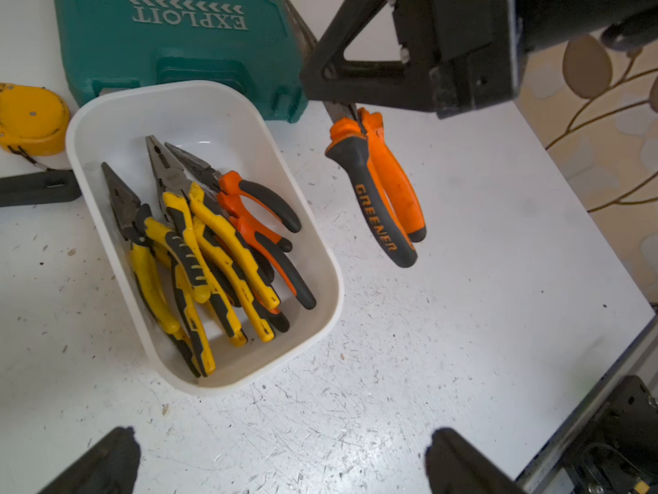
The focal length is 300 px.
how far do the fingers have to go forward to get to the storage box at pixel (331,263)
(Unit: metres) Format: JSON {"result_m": 0.176}
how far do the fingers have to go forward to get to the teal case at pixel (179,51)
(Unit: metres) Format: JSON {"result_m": 0.297}
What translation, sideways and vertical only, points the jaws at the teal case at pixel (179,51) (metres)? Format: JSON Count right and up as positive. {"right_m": -0.104, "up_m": 0.133}
